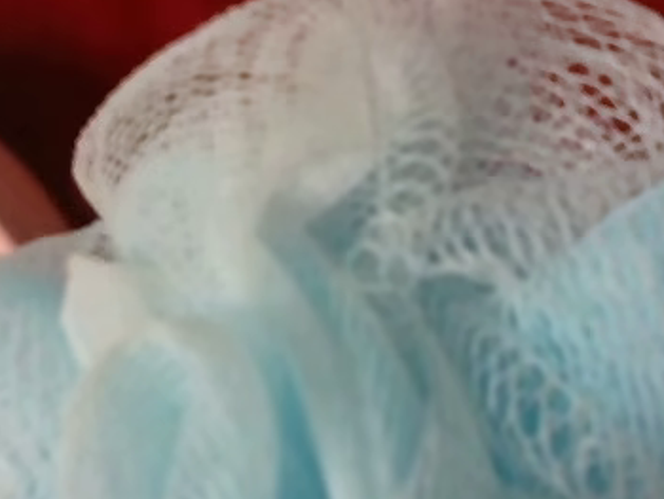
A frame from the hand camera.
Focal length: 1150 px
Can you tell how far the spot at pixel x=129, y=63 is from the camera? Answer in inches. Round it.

About 11 inches

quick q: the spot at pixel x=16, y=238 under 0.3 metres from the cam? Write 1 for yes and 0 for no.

1

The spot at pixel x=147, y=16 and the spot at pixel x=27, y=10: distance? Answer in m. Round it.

About 0.03 metres

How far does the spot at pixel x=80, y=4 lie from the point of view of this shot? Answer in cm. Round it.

About 27 centimetres

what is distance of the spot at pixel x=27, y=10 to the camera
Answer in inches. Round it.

About 11 inches

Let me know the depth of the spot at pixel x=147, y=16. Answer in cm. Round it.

About 27 centimetres

